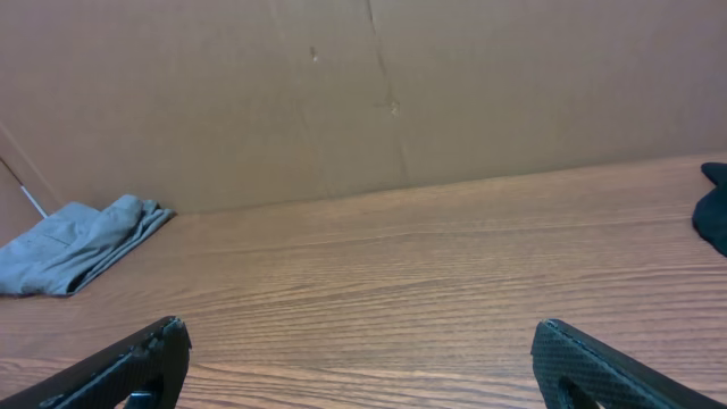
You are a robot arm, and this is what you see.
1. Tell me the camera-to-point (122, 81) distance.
about 66.0 centimeters
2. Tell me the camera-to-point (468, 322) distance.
about 34.0 centimeters
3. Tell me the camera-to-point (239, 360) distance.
about 36.3 centimeters
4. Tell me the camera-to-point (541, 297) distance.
about 34.6 centimeters
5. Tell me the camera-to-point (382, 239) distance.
about 51.1 centimeters
